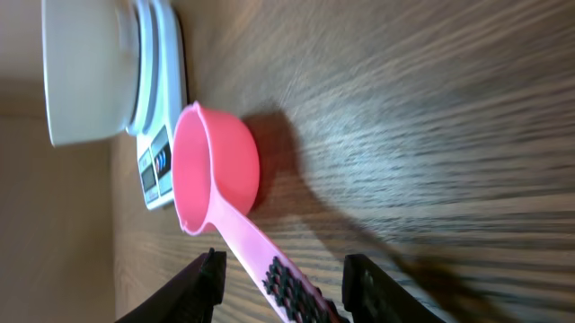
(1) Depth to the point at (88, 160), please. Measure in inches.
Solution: 36.4
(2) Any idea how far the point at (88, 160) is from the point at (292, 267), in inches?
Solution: 41.1
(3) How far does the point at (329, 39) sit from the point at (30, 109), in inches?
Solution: 42.9
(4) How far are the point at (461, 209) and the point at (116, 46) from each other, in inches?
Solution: 10.5
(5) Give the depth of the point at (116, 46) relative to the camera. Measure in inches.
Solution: 9.3
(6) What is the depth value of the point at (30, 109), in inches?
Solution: 34.2
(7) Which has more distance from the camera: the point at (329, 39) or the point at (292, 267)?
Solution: point at (329, 39)
